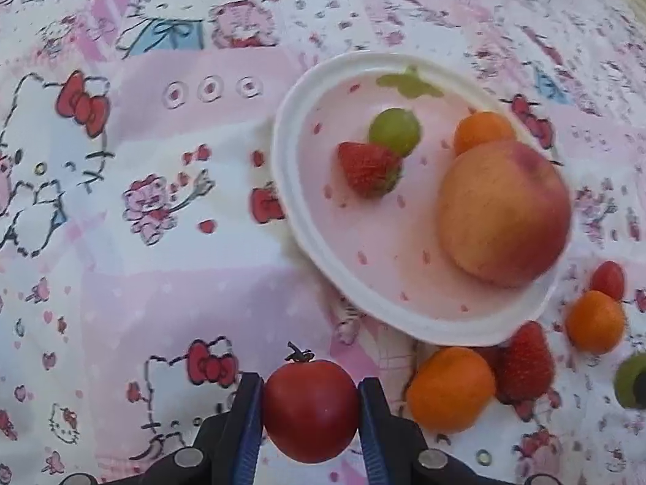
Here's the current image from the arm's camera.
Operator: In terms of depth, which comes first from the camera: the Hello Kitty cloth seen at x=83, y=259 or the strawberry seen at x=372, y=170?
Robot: The Hello Kitty cloth.
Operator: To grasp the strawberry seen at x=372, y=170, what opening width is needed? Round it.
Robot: 3cm.
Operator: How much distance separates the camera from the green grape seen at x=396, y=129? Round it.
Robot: 20cm.
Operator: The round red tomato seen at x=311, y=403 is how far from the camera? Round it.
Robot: 10cm.
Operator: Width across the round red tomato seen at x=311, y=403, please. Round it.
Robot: 3cm.
